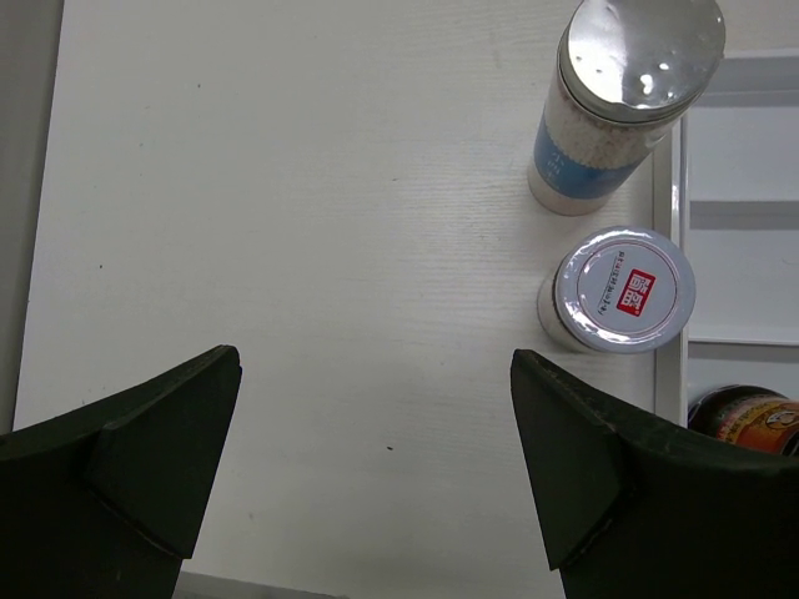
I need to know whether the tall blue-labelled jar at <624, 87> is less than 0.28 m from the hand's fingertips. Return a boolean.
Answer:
True
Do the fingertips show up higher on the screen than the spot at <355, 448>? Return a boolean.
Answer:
True.
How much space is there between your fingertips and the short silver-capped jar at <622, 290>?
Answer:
0.142 m.
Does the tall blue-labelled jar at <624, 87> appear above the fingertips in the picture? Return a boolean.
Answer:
True.
